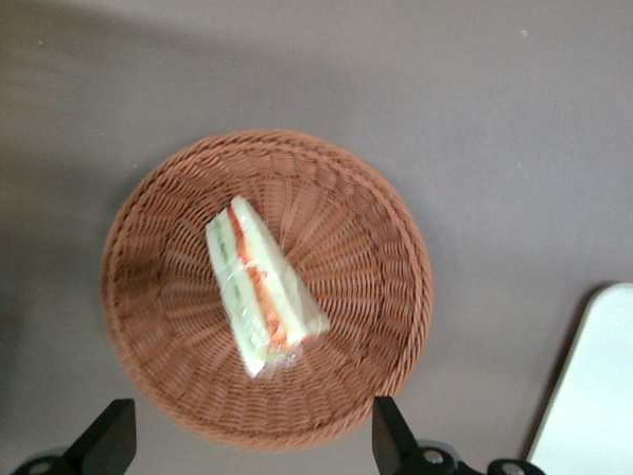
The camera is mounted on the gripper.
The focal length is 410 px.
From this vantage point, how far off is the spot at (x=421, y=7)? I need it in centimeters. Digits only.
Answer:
37.5
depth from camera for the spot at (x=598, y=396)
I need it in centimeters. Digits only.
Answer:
43.1
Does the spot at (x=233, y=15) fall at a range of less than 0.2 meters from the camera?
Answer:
Nope.
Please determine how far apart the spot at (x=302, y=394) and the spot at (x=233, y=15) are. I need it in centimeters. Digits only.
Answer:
36.7
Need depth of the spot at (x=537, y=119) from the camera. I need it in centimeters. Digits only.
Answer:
39.2
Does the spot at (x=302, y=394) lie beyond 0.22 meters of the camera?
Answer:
Yep.
